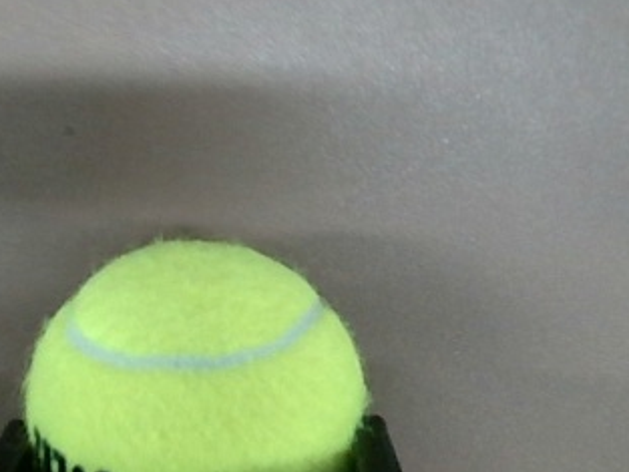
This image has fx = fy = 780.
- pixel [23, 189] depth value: 18.0 centimetres
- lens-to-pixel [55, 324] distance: 14.0 centimetres
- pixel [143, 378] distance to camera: 12.6 centimetres
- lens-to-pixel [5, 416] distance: 18.9 centimetres
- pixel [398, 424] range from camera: 19.9 centimetres
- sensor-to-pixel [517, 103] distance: 18.9 centimetres
